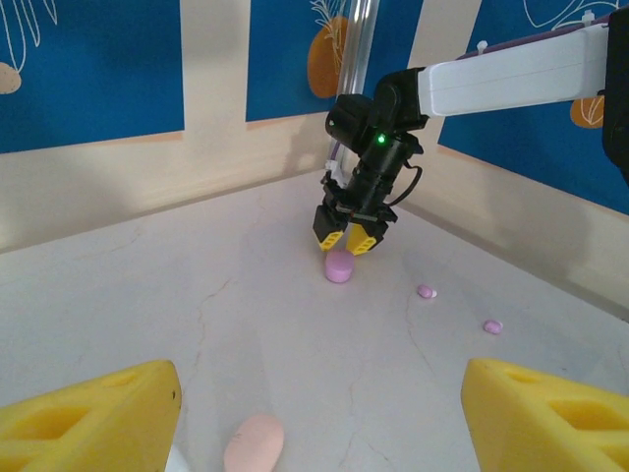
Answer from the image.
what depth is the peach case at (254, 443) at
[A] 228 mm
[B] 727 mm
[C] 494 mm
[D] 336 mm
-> [D] 336 mm
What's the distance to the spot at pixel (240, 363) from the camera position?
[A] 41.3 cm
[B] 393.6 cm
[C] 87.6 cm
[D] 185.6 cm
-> [A] 41.3 cm
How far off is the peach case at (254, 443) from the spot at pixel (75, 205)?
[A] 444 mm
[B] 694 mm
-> [A] 444 mm
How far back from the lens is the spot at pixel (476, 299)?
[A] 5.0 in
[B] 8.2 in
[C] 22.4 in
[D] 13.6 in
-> [C] 22.4 in
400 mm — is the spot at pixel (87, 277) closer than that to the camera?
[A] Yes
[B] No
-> [B] No
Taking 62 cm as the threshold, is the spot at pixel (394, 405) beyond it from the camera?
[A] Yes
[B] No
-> [B] No
